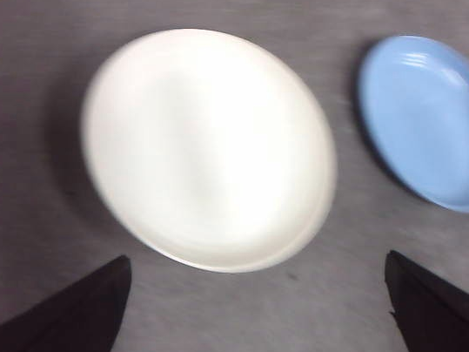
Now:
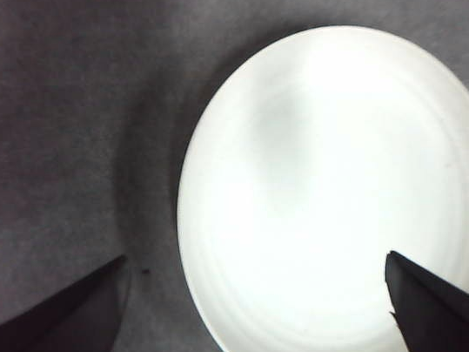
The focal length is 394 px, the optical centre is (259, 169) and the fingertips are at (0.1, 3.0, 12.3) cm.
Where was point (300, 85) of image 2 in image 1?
[178, 70]
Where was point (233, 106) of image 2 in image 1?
[128, 76]
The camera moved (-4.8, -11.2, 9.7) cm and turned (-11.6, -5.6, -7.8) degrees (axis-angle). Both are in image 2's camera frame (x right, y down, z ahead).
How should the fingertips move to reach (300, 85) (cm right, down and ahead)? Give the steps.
In image 1: (178, 70)
Lens distortion: small
Without the rotation = (178, 70) rotated by (11.6, 5.6, 7.8) degrees = (233, -27)
Disparity in y = -27 − 85 = -112 px
Pixels from centre = -27 − 169 = -196 px
Depth = (focal length × move down − pixels from centre × move ahead) / disparity = (394 × (-11.2) − (-196) × 9.7) / (-112) = (-4412.8 − (-1901.2)) / (-112) = -2511.6 / (-112) = 22.4 cm
Right of the camera = (x − centre x) × depth / focal length = (300 − 259) × 22.4 / 394 = 2.3 cm
Down from the camera = (y − centre y) × depth / focal length = (85 − 169) × 22.4 / 394 = -4.8 cm
Offset = (right, down, depth) − fingertips = (2.3, -4.8, 22.4) − (0.1, 3.0, 12.3) = (2.2, -7.8, 10.1) cm
Would the fingertips close on that exact spot? no
